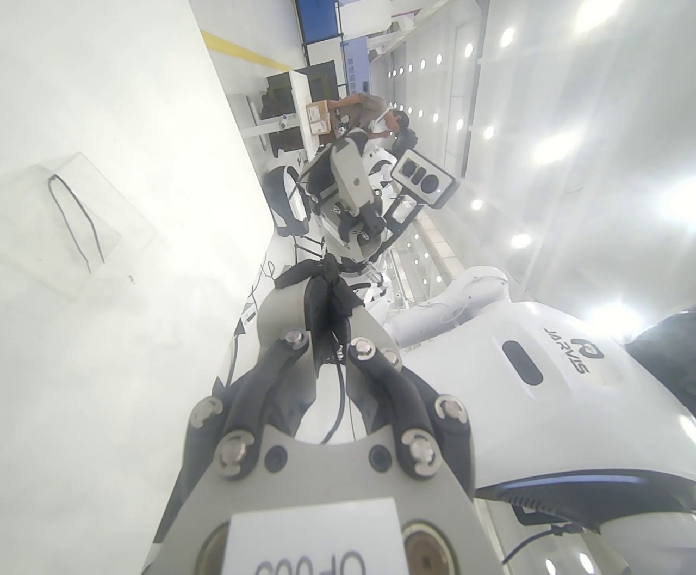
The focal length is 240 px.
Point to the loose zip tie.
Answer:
(70,230)

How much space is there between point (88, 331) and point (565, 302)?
17.173 feet

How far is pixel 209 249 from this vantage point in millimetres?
444

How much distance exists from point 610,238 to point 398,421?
4.784 m

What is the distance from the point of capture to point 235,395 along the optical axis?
0.257ft

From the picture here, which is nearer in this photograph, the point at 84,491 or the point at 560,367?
the point at 84,491

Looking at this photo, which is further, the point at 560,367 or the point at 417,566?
the point at 560,367

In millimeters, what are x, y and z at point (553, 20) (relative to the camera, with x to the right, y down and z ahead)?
(2982, -3612, 3302)

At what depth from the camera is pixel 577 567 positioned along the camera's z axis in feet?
8.568

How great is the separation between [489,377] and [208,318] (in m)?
0.456

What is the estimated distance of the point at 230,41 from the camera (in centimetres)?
213.6

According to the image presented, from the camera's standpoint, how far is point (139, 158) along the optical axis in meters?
0.327

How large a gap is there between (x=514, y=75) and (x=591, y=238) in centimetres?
289.4

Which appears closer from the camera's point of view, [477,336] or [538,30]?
[477,336]

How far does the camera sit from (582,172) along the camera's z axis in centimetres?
334.4

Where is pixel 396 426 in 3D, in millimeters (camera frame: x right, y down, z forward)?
(17, 38, 66)

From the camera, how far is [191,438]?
0.068 m

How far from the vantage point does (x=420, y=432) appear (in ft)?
0.210
